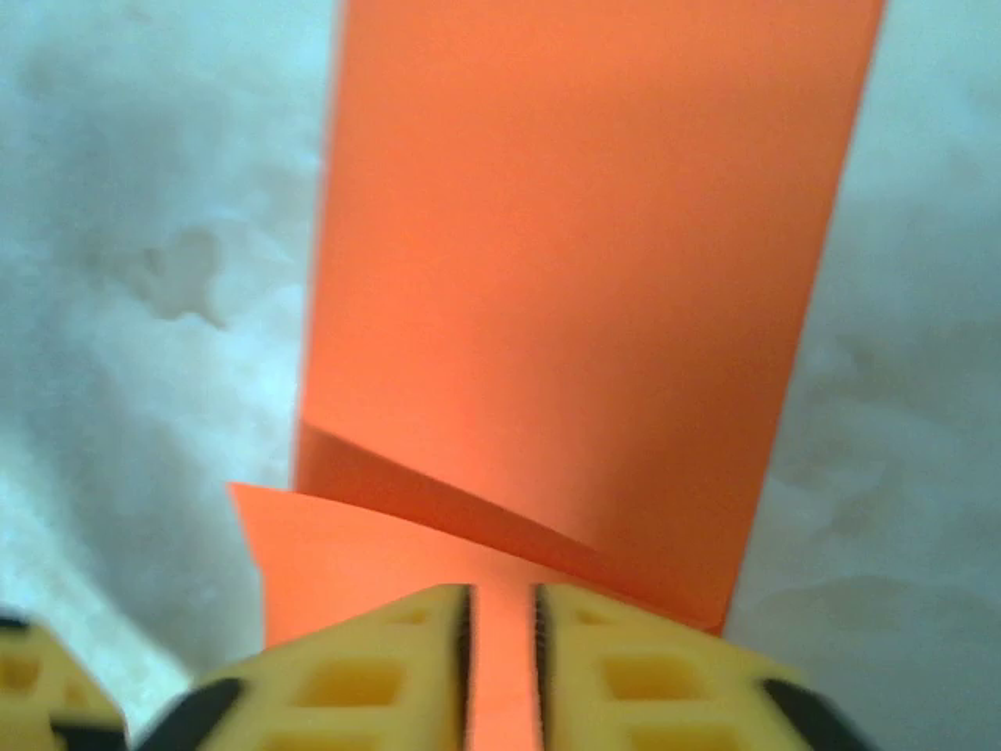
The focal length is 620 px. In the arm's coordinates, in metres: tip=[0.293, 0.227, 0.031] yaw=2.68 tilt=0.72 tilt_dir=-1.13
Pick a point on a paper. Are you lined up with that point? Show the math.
Paper: pixel (579, 266)
Spot straight below the gripper: (566, 577)
Gap right in the image ≈ 0.003 m
Gap up in the image ≈ 0.054 m
Image right, in the arm's axes = (cos(yaw), sin(yaw)) = (cos(2.68), sin(2.68)) = (-0.895, 0.445)
Image up, in the arm's axes = (-sin(yaw), cos(yaw)) = (-0.445, -0.895)
Move = gap right * image right + gap up * image up = 0.003 * (-0.895, 0.445) + 0.054 * (-0.445, -0.895) = (-0.027, -0.047) m
New position = tip + move = (0.293, 0.227) + (-0.027, -0.047) = (0.266, 0.180) m
Distance to move = sqrt((-0.027)^2 + (-0.047)^2) = 0.054 m
Lined up (within 0.02 m)? 0.054 >= 0.02, so no
